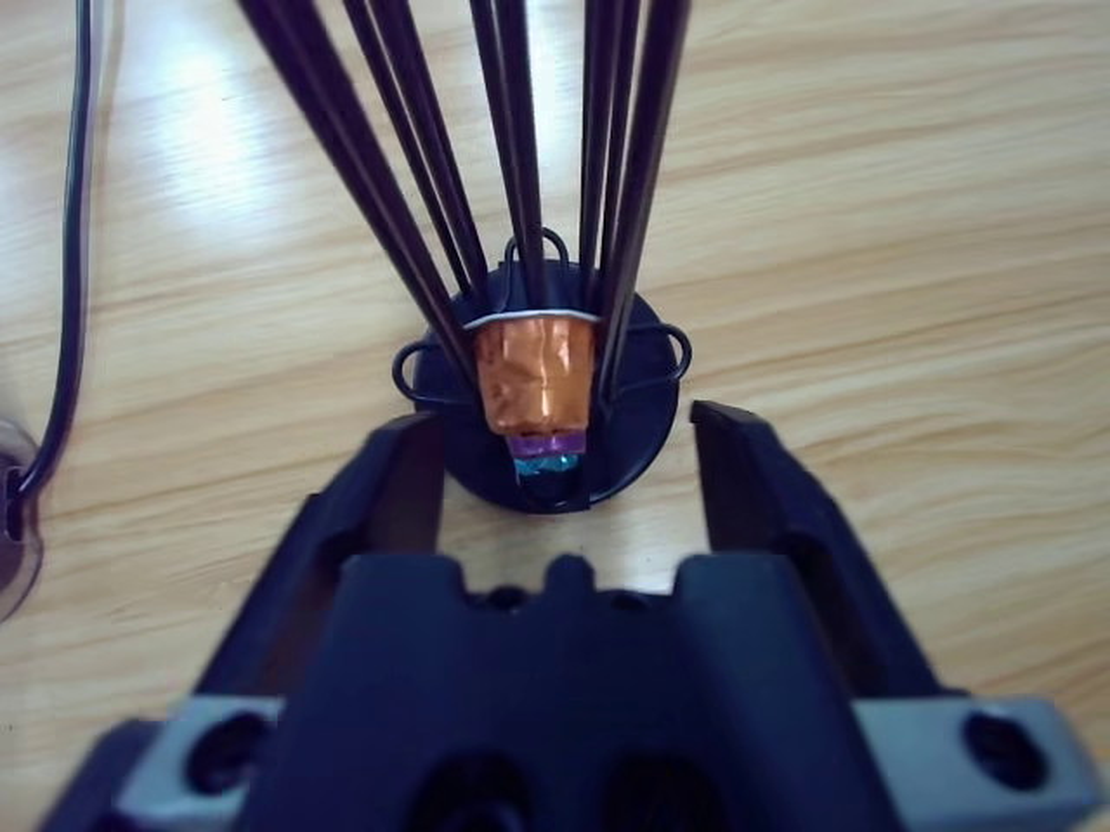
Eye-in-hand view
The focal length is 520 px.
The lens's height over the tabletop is eight inches.
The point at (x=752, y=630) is six inches above the tabletop.
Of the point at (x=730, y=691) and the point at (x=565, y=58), the point at (x=730, y=691) is higher.
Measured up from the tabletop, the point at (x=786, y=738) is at six inches.
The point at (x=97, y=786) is six inches above the tabletop.
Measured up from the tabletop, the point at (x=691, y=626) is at six inches.
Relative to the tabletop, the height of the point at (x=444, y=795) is six inches.
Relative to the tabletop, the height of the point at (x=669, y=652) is six inches.
